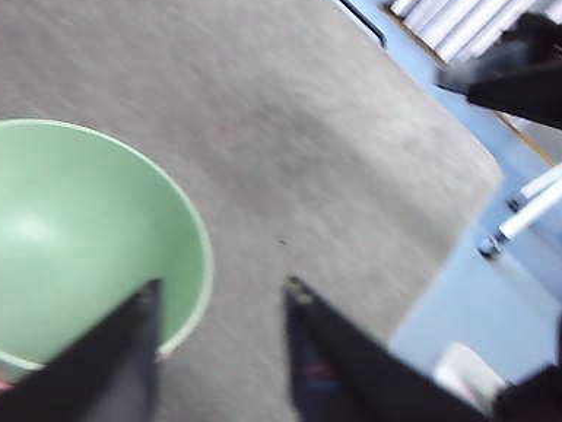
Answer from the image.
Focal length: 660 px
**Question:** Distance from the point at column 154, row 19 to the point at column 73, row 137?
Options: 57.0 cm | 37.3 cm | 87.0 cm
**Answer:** 37.3 cm

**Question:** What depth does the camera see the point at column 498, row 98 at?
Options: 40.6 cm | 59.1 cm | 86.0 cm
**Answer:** 40.6 cm

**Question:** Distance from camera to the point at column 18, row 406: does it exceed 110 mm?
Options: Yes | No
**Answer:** No

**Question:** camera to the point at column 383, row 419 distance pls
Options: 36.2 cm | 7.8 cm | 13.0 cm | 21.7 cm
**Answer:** 7.8 cm

